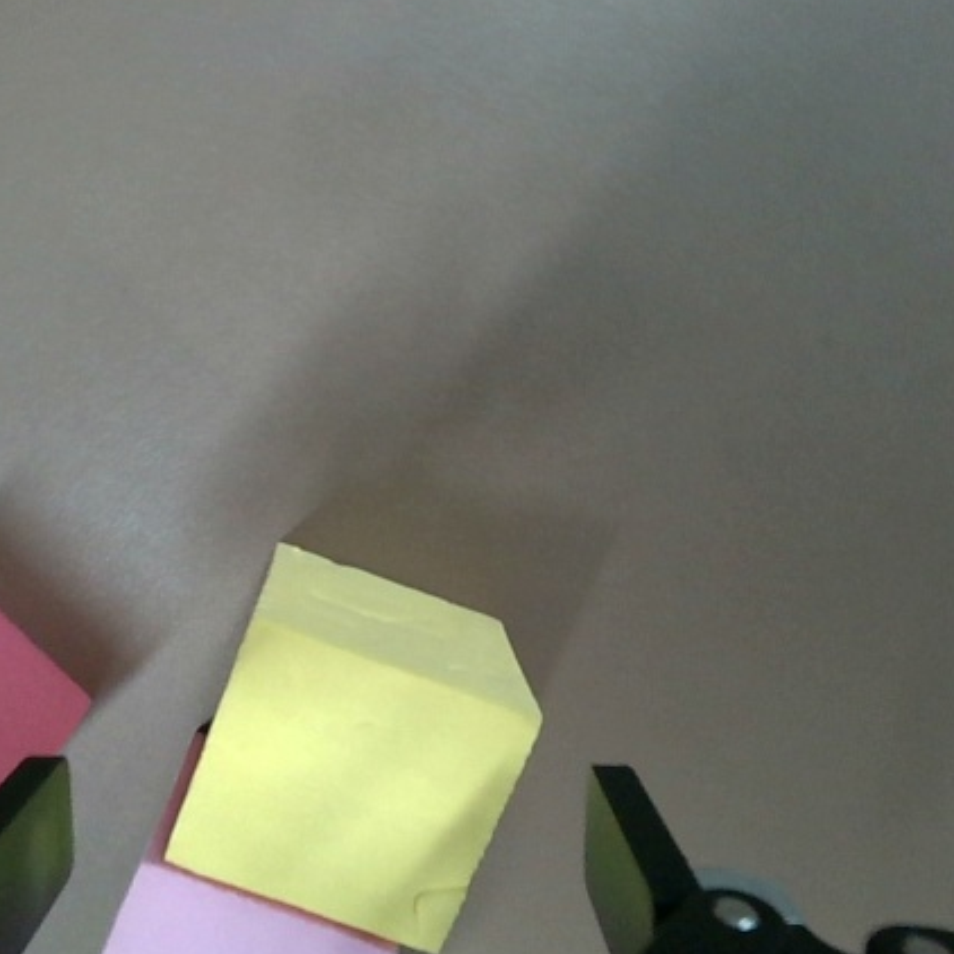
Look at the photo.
**Question:** To swap the pink block at [193, 946] and the yellow block at [374, 729], which way should someone at the camera slide the yellow block at [374, 729], right or left?
**Answer:** left

**Question:** If you were aiming the camera, would you swing it left or right to put the pink block at [193, 946] dead centre?
**Answer:** left

**Question:** Turn the image upside down: which of the yellow block at [374, 729] or the pink block at [193, 946] would now appear lower?
**Answer:** the yellow block

